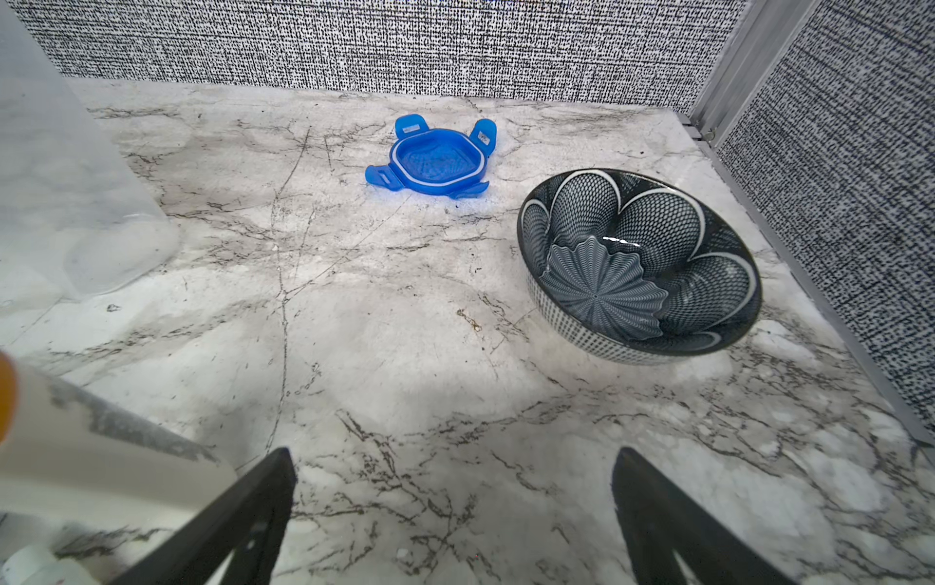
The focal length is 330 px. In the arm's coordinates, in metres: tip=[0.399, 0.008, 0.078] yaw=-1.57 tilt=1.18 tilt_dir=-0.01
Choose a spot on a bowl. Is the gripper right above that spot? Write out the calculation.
Bowl: pixel (643, 264)
Where the gripper would land: (451, 511)
Error right in the picture ≈ 0.116 m
Error up in the picture ≈ 0.117 m
Picture right, in the arm's axes = (cos(yaw), sin(yaw)) = (cos(-1.57), sin(-1.57)) = (0.001, -1.000)
Picture up, in the arm's axes = (-sin(yaw), cos(yaw)) = (1.000, 0.001)
Move = error right × picture right + error up × picture up = 0.116 × (0.001, -1.000) + 0.117 × (1.000, 0.001) = (0.117, -0.116) m
Target = tip + move = (0.399, 0.008) + (0.117, -0.116) = (0.516, -0.108) m
Length of the move = √(0.117² + (-0.116)²) = 0.165 m
Lined up (within 0.02 m)? 0.165 ≥ 0.02, so no
